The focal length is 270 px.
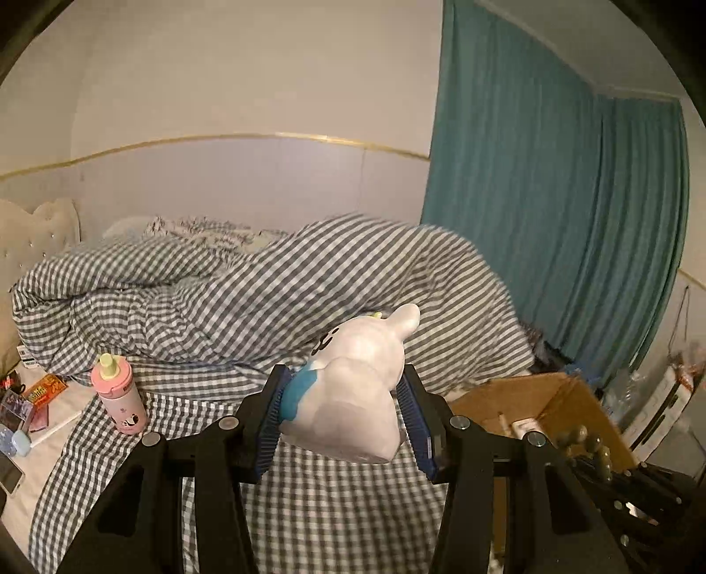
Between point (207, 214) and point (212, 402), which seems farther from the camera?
point (207, 214)

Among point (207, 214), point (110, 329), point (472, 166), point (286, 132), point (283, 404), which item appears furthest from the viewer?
point (472, 166)

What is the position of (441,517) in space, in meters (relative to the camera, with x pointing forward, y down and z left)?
(0.299, 0.327, -0.149)

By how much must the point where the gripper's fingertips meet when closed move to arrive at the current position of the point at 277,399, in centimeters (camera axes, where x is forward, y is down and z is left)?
(-4.0, 0.0, 2.3)

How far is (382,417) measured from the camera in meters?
0.081

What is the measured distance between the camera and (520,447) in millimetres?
63

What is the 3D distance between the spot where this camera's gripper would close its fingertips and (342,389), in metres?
0.050

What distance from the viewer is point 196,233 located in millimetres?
726

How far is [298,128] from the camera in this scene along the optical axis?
1030mm

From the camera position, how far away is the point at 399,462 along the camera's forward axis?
15.91 inches

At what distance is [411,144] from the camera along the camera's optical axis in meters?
1.121

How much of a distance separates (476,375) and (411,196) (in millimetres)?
974

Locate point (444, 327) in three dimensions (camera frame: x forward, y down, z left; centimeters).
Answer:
(48.7, 4.7, -19.0)

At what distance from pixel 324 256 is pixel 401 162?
0.983m

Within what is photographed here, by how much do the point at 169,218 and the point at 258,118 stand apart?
63.9 centimetres

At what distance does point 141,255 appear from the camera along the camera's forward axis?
0.448m

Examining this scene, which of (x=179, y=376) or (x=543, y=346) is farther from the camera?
(x=543, y=346)

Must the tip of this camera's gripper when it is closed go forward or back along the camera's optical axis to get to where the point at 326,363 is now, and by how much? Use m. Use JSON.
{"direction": "back", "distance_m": 0.040}

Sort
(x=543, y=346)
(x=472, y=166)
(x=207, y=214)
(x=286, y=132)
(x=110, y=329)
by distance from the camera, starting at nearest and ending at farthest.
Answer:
1. (x=110, y=329)
2. (x=286, y=132)
3. (x=207, y=214)
4. (x=472, y=166)
5. (x=543, y=346)

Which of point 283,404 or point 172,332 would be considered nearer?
point 283,404

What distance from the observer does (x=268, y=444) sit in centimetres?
7.7

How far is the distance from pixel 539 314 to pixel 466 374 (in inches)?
73.28

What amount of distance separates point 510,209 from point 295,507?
1.780 m

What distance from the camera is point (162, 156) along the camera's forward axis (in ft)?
3.140

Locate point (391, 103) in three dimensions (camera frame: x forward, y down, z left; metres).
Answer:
(1.015, -0.936, -0.228)

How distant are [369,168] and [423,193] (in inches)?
11.77

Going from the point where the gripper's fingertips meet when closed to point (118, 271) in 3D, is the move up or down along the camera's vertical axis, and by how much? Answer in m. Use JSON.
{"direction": "up", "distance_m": 0.096}
